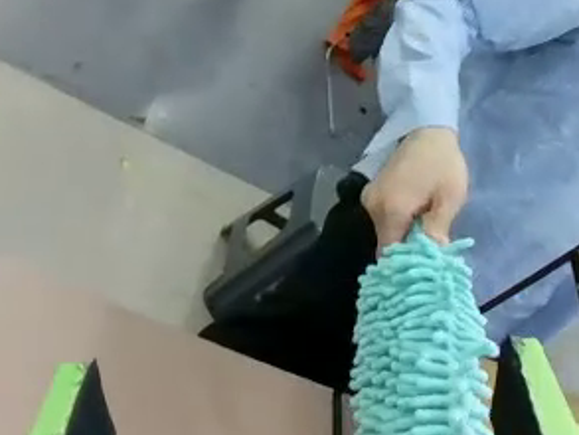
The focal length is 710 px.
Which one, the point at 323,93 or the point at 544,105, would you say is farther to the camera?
the point at 323,93

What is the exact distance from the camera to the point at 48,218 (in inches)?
65.96

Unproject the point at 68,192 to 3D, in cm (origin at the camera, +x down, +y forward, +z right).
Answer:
(-5.9, 175.1, -56.2)

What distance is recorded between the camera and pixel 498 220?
864 mm

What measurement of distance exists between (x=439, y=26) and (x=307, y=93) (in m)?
1.94

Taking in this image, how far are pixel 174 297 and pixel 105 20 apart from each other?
0.97 meters

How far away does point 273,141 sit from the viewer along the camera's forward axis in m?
2.34

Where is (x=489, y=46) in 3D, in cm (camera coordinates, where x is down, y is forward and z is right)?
(-18.4, 74.0, 21.9)

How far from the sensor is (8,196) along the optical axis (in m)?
1.64

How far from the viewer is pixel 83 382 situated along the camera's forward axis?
0.13 meters

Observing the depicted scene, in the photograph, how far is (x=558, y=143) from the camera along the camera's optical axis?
0.79 metres

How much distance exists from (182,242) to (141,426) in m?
1.28

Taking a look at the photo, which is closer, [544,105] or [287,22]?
[544,105]

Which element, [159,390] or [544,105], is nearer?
[159,390]

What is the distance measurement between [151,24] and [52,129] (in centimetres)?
66.4

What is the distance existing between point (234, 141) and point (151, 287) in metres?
0.65

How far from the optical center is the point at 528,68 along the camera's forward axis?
0.80 metres

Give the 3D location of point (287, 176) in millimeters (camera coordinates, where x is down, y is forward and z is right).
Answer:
(-129, 2283, -6)

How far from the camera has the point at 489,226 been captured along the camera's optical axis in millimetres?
875

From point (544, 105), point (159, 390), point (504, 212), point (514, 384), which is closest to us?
point (514, 384)

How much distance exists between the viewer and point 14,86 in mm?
1814

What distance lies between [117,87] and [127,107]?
0.245ft

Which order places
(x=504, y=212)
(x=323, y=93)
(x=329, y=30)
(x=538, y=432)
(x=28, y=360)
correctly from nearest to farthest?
1. (x=538, y=432)
2. (x=28, y=360)
3. (x=504, y=212)
4. (x=323, y=93)
5. (x=329, y=30)
